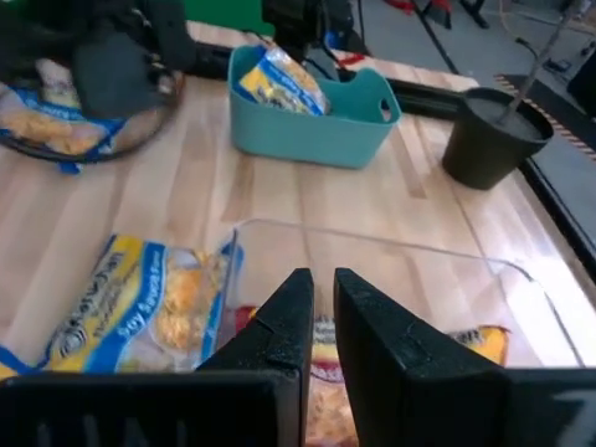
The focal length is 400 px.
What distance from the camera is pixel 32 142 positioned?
15.49 inches

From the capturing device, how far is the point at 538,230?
0.516 metres

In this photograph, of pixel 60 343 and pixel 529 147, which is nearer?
pixel 60 343

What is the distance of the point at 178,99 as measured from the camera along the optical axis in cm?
53.1

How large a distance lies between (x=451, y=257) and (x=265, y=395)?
0.448 metres

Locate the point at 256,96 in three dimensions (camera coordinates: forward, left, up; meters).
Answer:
(0.467, 0.048, 0.146)

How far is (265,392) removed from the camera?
0.035m

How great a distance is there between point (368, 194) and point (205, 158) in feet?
0.641

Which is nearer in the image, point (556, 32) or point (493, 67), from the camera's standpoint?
point (556, 32)

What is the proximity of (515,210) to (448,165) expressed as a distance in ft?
0.340

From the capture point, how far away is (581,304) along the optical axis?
0.443m

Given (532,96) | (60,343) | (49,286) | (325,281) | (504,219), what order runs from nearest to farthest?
(60,343) → (49,286) → (325,281) → (504,219) → (532,96)

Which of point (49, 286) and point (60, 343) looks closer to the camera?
point (60, 343)

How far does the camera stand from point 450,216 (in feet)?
1.628

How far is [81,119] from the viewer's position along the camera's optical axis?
1.340ft

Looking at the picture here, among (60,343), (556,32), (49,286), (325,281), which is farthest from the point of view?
(556,32)

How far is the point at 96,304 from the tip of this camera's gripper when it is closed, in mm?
244

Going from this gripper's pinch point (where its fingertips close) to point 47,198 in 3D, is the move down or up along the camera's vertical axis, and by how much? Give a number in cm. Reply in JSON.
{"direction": "up", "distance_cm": 4.2}

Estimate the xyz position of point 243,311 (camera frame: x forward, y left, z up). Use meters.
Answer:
(0.330, 0.044, -0.071)

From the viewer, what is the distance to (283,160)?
49.5 centimetres

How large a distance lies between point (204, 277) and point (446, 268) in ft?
0.847

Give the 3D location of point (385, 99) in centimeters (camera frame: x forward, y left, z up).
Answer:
(52.0, -11.2, 15.8)

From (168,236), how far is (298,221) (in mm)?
133

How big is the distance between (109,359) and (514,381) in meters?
0.282

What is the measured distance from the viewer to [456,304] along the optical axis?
405 mm

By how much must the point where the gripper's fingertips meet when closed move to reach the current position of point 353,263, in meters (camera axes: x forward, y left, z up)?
(0.300, -0.046, -0.022)

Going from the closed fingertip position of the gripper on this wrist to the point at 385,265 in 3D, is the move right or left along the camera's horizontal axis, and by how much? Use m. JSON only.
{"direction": "right", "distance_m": 0.080}
